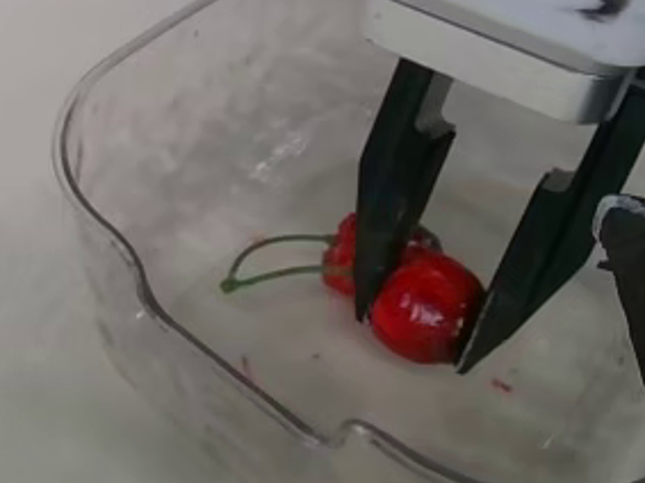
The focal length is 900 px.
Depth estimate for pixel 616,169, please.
0.192 m
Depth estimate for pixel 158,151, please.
0.271 m
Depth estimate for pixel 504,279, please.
0.221 m
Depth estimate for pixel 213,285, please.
0.261 m
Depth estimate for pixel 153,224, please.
0.266 m
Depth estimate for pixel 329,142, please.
0.302 m
